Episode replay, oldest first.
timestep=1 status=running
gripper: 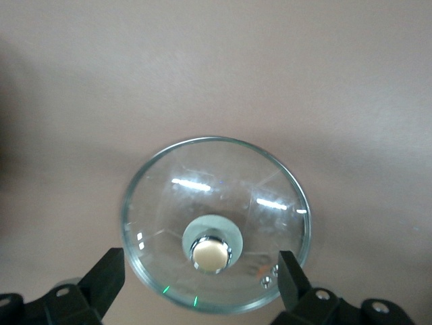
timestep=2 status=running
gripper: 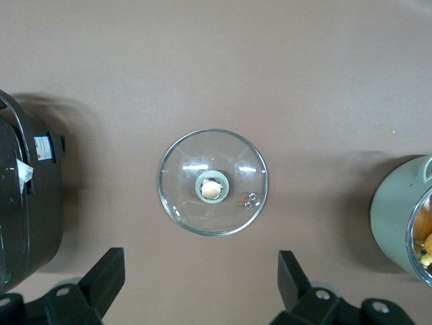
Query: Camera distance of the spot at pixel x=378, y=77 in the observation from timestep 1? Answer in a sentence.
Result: The camera is 28.3cm from the spot at pixel x=378, y=77 in the observation from timestep 1.
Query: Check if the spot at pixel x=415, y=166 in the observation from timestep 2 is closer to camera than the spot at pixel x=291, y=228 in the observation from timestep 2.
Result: Yes.
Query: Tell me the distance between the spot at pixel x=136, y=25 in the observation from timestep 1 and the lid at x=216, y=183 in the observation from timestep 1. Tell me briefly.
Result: Just about 19.9cm.
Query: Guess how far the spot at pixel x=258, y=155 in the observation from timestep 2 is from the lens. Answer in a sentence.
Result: Its depth is about 56.7cm.
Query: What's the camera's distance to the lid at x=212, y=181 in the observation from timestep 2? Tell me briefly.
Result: Somewhere near 52.2cm.
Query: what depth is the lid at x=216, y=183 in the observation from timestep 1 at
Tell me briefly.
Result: Around 31.9cm.
